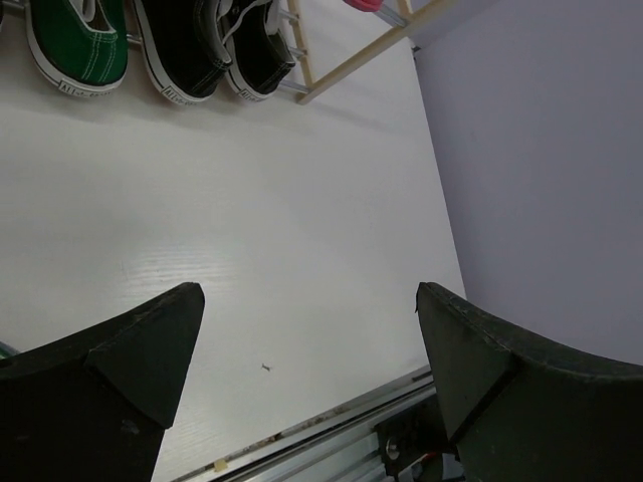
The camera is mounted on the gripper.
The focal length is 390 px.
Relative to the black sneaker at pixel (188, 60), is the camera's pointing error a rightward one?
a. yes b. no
a
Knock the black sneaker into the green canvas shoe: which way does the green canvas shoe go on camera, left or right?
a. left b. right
a
